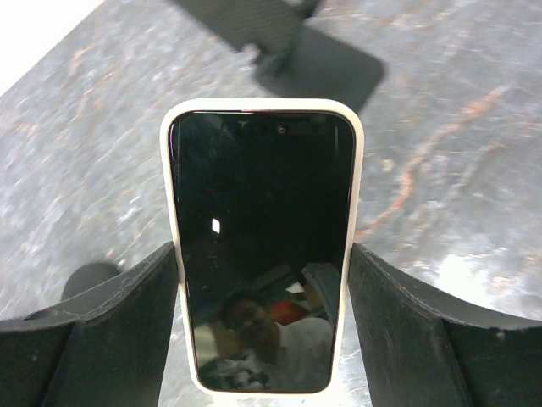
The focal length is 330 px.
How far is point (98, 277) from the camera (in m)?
0.386
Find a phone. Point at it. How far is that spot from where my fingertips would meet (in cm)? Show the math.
Where the fingertips would meet: pixel (265, 250), depth ≈ 14.9 cm
Phone: pixel (262, 173), depth ≈ 12.5 cm
Forward = object depth − fingertip depth = 12.5 − 14.9 = -2.4 cm
Right of the fingertips ≈ -0.1 cm
Down from the fingertips ≈ -3.2 cm
Total distance = √(forward² + right² + down²) = √((-2.4)² + (-0.1)² + (-3.2)²) = 4.0 cm
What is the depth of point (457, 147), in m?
0.255
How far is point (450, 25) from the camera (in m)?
0.266
